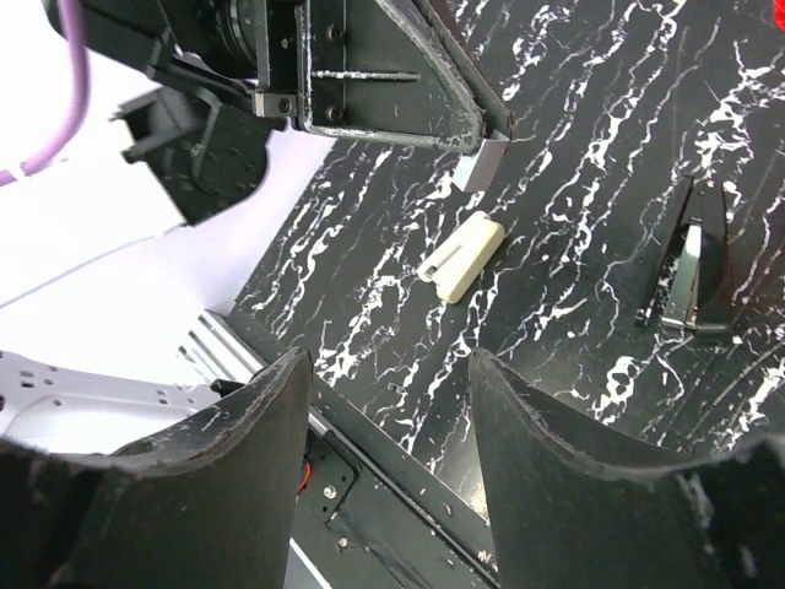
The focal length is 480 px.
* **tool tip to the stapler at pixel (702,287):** 36.6 centimetres
